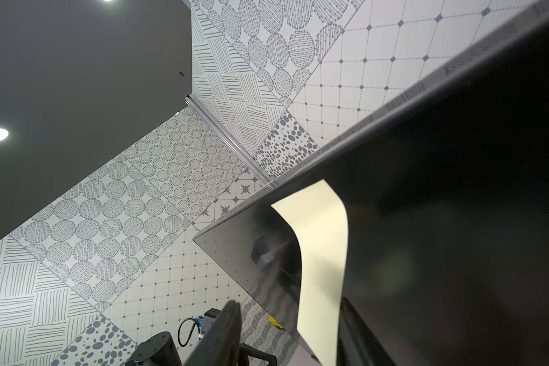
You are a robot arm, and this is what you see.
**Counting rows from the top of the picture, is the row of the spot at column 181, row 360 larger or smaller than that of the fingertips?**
The row number is larger for the spot at column 181, row 360.

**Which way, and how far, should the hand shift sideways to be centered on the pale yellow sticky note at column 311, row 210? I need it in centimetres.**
Roughly 1.3 centimeters to the right.

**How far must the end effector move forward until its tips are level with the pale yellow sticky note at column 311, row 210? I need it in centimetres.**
3.3 centimeters in the pointing direction.

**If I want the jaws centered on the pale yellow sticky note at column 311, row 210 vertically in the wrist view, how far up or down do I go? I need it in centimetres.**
2.7 centimeters up in the wrist view.

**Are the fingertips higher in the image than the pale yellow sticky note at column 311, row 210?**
No.

